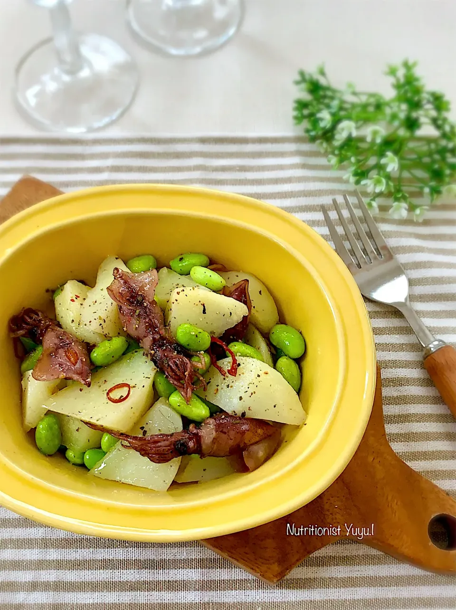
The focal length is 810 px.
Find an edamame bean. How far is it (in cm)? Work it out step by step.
Position in the image: (48, 434)
Edge pixels: (47, 455), (49, 413)
Span in pixels = √((49 - 47)² + (455 - 413)²) = 42 px
Physical span ≈ 1.6 cm
Depth = focal length · physical span / span in pixels = 810 · 1.6 / 42 = 30.9 cm
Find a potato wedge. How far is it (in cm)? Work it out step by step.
Position in the image: (100, 393)
Edge pixels: (51, 411), (154, 375)
Span in pixels = √((154 - 51)² + (411 - 375)²) = 109 px
Physical span ≈ 4.0 cm
Depth = focal length · physical span / span in pixels = 810 · 4.0 / 109 = 29.7 cm
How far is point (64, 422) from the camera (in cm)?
30.4
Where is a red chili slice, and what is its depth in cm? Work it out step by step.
Position in the image: (232, 358)
Edge pixels: (214, 336), (233, 376)
Span in pixels = √((233 - 214)² + (376 - 336)²) = 44 px
Physical span ≈ 1.6 cm
Depth = focal length · physical span / span in pixels = 810 · 1.6 / 44 = 29.5 cm
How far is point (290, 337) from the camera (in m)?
0.31
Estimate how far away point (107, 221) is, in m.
0.32
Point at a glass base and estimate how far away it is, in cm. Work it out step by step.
Position in the image: (77, 88)
Edge pixels: (16, 96), (137, 75)
Span in pixels = √((137 - 16)² + (96 - 75)²) = 123 px
Physical span ≈ 6.7 cm
Depth = focal length · physical span / span in pixels = 810 · 6.7 / 123 = 44.1 cm
